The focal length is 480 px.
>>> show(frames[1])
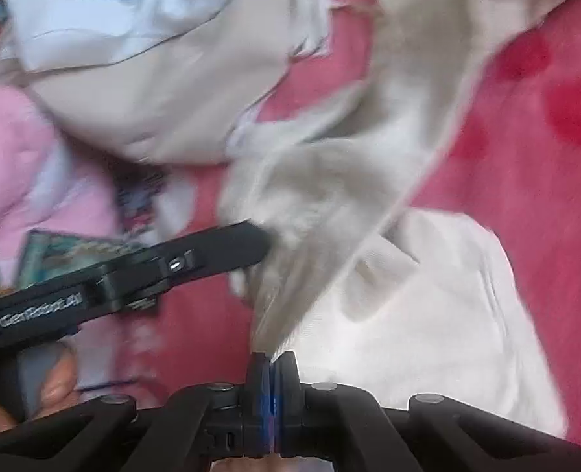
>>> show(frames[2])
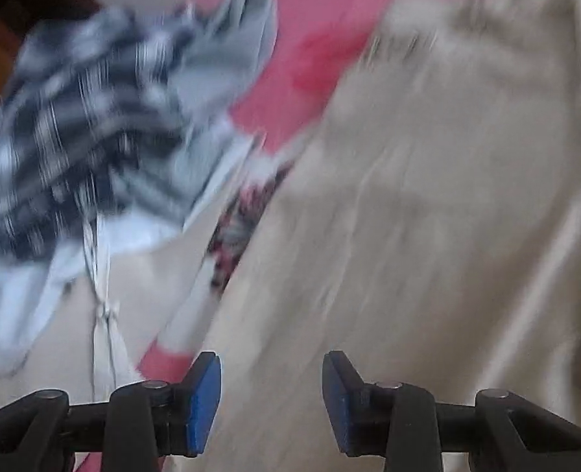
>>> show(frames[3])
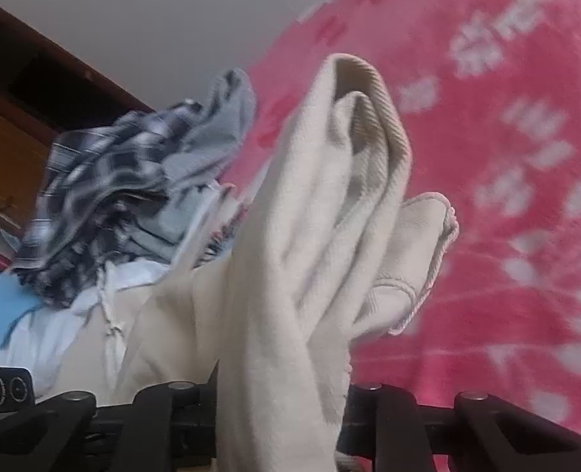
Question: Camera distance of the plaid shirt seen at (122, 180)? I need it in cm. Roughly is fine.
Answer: Around 54 cm

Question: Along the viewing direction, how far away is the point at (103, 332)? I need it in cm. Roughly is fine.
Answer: Around 48 cm

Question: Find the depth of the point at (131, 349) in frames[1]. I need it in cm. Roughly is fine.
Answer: Around 43 cm

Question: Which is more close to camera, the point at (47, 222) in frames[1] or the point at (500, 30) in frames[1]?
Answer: The point at (500, 30) in frames[1]

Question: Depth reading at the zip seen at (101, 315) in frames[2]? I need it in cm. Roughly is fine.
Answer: Around 36 cm

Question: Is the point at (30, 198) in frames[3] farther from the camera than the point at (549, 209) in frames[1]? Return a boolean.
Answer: True

